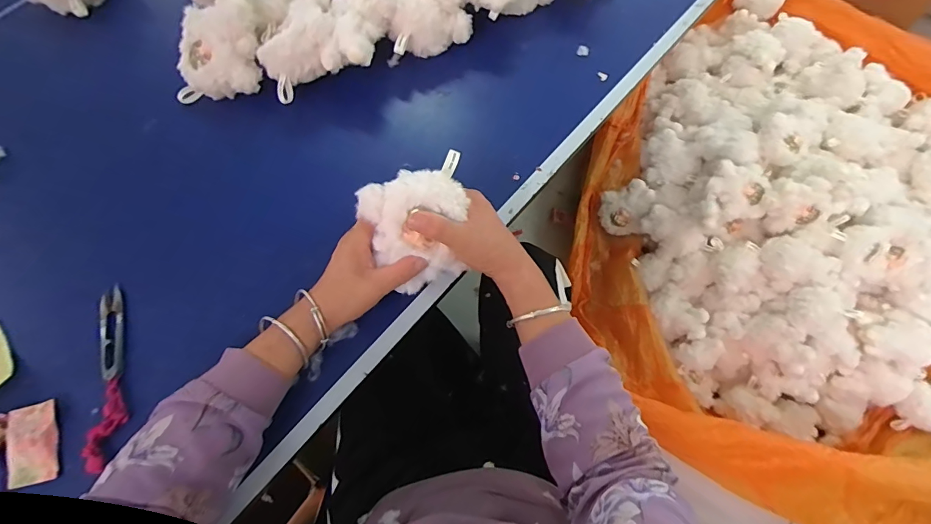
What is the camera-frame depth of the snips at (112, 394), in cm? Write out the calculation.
Edges: (120, 288), (99, 474)
True size across the line of sight ≈ 19.4 cm
Size in the image = √((120 - 99)² + (474 - 288)²) = 187 px
Focal length ≈ 420 px
Distance = focal length · true size / size in the image = 420 · 19.4 / 187 = 43.6 cm
